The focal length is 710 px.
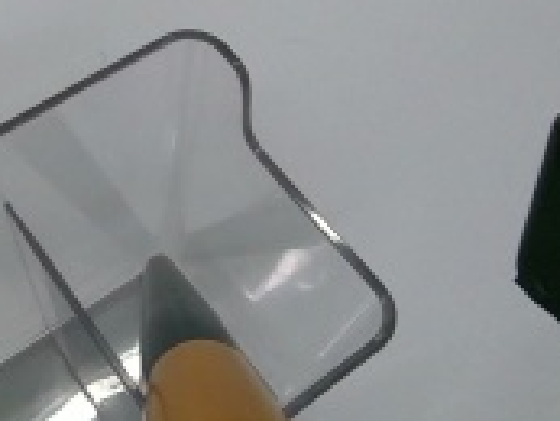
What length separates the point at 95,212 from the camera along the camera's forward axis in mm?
152

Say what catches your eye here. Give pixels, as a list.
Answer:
- clear tray (118, 354)

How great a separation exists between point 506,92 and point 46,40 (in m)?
0.162

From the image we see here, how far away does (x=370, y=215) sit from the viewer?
0.229 m

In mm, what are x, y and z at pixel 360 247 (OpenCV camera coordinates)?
(24, 11, 224)

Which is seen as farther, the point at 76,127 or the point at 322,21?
the point at 322,21

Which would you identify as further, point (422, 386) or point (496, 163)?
point (496, 163)

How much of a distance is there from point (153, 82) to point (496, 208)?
0.148m

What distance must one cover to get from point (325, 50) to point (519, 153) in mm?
74

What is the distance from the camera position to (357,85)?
25.2 centimetres

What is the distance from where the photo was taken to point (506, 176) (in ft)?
0.805

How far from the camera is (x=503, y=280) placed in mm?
228

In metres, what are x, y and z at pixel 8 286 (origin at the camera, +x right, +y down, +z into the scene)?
(-0.067, 0.019, 0.165)

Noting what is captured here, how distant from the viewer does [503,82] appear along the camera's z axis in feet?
0.865

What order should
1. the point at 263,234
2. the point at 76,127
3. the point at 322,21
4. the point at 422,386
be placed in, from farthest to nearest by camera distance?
the point at 322,21, the point at 422,386, the point at 263,234, the point at 76,127

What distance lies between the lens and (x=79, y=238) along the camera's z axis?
0.524ft

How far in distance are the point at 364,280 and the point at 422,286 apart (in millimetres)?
105

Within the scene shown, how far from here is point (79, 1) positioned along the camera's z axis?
0.812 feet
